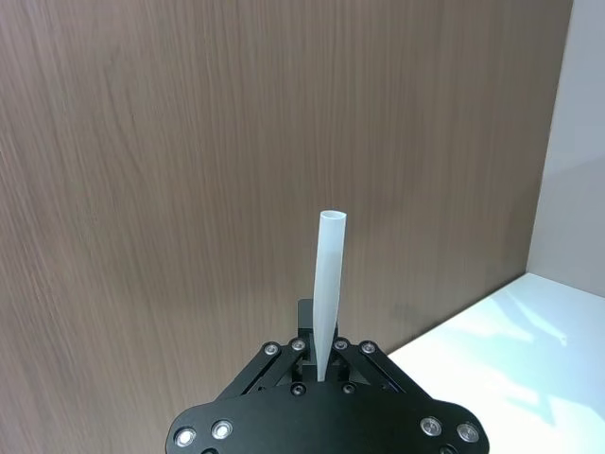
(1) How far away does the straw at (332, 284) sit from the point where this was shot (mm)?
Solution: ~148 millimeters
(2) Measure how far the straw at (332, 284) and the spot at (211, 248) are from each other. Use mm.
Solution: ~199 millimeters
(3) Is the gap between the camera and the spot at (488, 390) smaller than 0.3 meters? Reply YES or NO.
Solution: NO
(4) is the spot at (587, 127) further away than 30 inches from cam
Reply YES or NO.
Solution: NO
